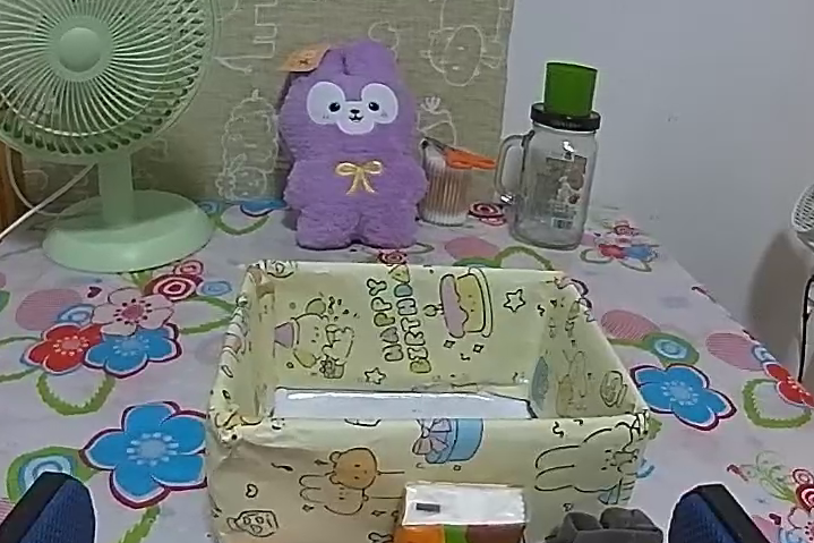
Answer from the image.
Using only one horizontal arrow key, which one, right or left, walks a crosshair from the fuzzy purple plush onto the green fan?

left

Suppose the fuzzy purple plush is dragged straight away from the green fan. Which way does it move in the camera's view, left or right?

right

